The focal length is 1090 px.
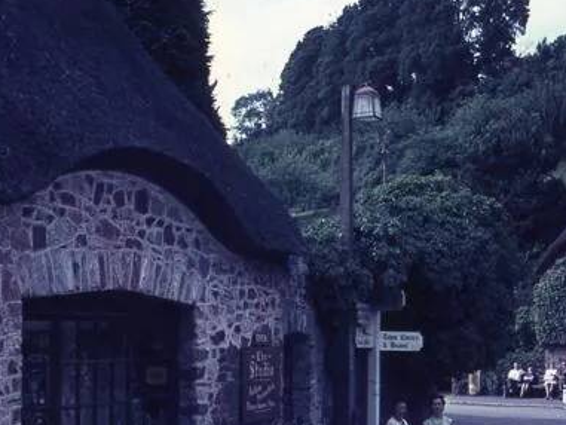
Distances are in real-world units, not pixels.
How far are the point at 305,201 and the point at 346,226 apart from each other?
32.9 m

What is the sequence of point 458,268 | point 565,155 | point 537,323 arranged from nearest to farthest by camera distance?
point 458,268 < point 537,323 < point 565,155

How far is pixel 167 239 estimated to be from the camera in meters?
10.1

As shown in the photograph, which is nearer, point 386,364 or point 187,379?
point 187,379

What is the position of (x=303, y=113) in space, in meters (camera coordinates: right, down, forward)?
(1.18, -5.50, 60.60)

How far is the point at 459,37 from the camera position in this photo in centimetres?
5936

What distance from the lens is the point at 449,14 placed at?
59566 millimetres

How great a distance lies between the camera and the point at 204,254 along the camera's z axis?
418 inches

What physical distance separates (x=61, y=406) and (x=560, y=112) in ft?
138

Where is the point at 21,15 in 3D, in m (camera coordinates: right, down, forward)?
(-2.17, -1.64, 9.28)

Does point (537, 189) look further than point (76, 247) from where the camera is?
Yes

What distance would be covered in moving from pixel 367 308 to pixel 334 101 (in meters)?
45.8

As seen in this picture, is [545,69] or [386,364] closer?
[386,364]

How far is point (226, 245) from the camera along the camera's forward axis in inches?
433

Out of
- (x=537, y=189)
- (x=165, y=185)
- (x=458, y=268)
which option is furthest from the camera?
(x=537, y=189)

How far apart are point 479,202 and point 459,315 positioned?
5.74 ft

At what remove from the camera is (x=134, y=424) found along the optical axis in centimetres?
1016

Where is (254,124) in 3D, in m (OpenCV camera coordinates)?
(-1.72, -5.47, 67.62)

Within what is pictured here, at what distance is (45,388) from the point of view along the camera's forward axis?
358 inches

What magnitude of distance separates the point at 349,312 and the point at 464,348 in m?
2.82

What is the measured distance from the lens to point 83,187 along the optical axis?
9.04 meters

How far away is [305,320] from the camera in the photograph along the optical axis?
12421 millimetres

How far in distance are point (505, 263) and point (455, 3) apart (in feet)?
156
